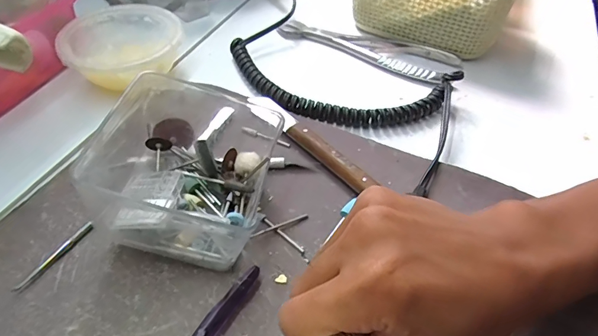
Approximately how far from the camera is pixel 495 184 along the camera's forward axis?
0.304 m

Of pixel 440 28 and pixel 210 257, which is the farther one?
pixel 440 28

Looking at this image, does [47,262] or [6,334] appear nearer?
[6,334]

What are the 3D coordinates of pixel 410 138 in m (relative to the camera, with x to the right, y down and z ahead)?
(0.094, -0.025, 0.352)

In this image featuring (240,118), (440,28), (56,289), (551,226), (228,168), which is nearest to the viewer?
(551,226)

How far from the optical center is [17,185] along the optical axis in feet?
0.983

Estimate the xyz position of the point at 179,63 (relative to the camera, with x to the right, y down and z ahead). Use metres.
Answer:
(-0.115, -0.101, 0.397)

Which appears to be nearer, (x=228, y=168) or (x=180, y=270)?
(x=180, y=270)

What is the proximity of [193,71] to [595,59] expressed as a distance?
16.12 inches

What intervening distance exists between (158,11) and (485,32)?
313mm

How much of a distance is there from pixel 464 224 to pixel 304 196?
128 millimetres

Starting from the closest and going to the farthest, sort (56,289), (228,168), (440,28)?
1. (56,289)
2. (228,168)
3. (440,28)

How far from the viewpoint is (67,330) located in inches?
8.92

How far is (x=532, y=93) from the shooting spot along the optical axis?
0.400 meters

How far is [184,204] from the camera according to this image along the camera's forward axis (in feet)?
0.855

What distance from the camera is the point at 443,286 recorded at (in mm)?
160

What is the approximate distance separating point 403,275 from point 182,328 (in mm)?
137

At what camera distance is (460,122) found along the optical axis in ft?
1.202

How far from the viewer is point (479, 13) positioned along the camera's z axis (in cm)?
38.4

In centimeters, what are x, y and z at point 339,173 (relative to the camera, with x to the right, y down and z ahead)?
(3.0, 0.4, 30.5)

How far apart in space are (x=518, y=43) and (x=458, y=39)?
0.343 ft

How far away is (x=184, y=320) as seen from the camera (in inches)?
9.19

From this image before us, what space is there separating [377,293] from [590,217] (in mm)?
145
